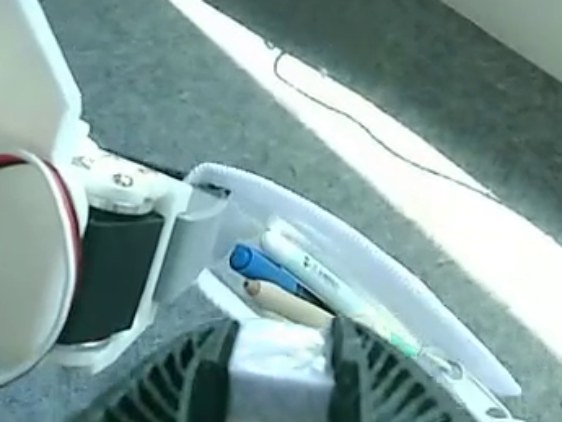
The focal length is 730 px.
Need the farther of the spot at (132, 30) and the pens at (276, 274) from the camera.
The spot at (132, 30).
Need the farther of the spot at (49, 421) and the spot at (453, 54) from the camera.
The spot at (453, 54).
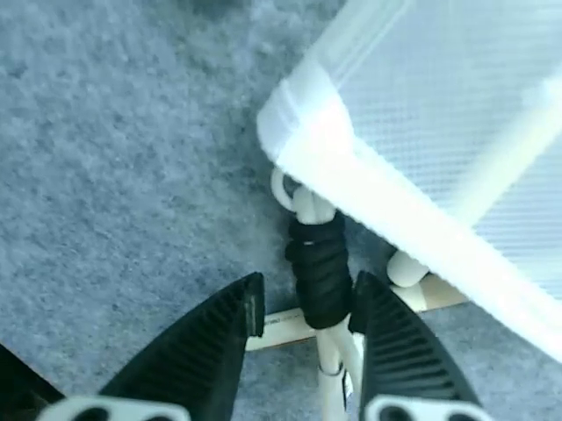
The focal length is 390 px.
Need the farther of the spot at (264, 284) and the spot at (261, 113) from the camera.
The spot at (264, 284).
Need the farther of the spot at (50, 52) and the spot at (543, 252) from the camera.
The spot at (543, 252).
